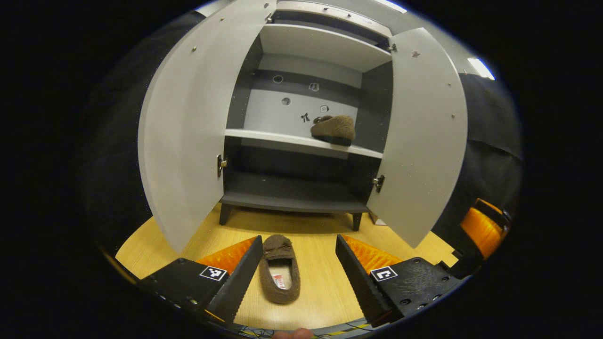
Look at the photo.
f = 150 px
From the viewpoint of this photo, the point at (211, 221) is 411 millimetres away.
From the viewpoint of this photo, the point at (199, 89) is 168 millimetres away.
From the viewpoint of this photo, the point at (306, 152) is 635 millimetres away.
From the viewpoint of this photo, the point at (228, 250) is 104 millimetres away.
